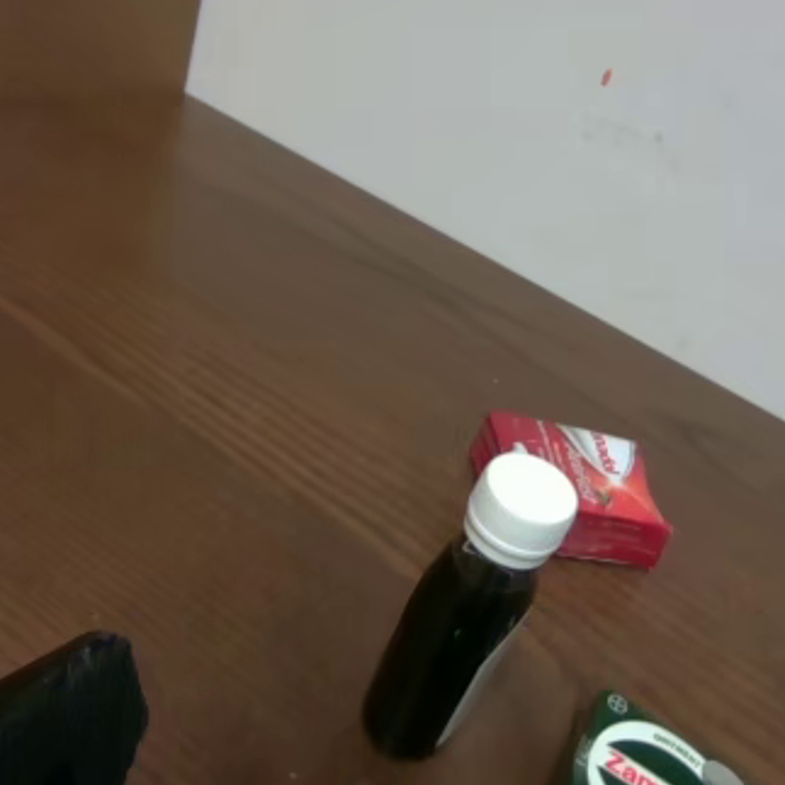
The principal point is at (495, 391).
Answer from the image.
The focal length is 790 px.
Provide the 3D position vector of the dark bottle in the camera's frame, axes x forward, y left, z up, in centimeters. 22.8, 0.7, -5.9
